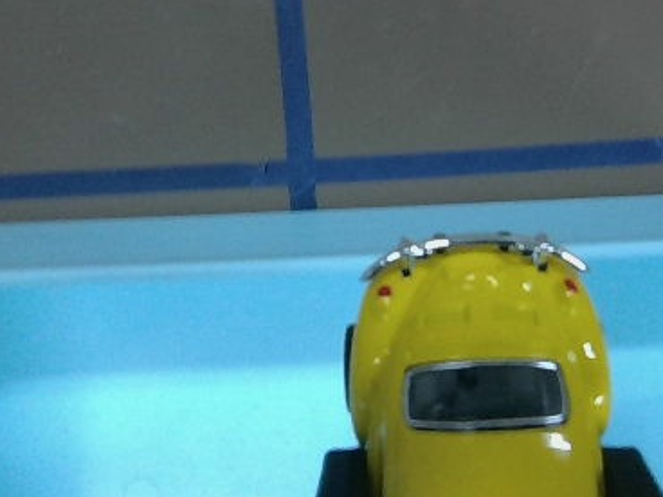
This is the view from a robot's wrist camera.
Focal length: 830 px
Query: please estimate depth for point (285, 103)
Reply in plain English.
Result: It's 12.2 inches away.
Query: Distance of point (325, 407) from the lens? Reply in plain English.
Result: 13.2 inches or so.
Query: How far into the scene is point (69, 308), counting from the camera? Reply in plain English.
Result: Somewhere near 13.1 inches.
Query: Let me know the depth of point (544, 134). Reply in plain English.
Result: It's 12.1 inches away.
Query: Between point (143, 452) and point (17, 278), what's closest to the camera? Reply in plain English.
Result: The nearer one is point (17, 278).
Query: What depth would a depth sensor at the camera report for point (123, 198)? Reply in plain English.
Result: Estimated at 12.7 inches.
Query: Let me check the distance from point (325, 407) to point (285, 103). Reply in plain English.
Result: About 4.7 inches, straight-line.
